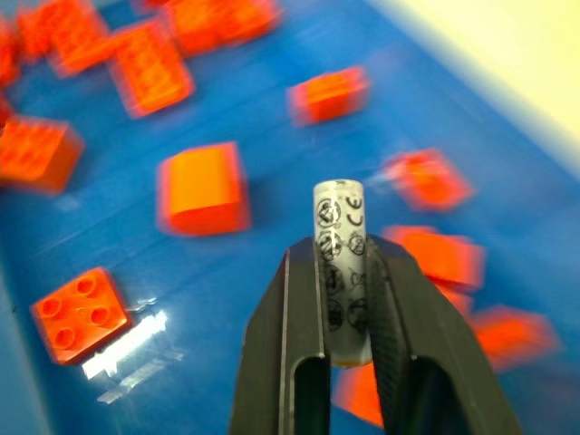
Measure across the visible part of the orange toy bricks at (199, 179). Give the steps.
Physical size ≈ 4.2 cm
Endpoints: (196, 148), (206, 235)
Size in the image = √((206 - 196)² + (235 - 148)²) = 88 px
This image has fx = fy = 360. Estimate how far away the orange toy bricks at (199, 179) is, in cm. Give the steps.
Distance from the camera = focal length · physical size / size in the image = 360 · 4.2 / 88 = 17.2 cm
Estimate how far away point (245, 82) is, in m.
0.226
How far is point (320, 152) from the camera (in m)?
0.199
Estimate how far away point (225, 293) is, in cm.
16.6
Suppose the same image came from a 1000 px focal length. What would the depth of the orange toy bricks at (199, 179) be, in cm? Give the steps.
Distance from the camera = focal length · physical size / size in the image = 1000 · 4.2 / 88 = 47.7 cm
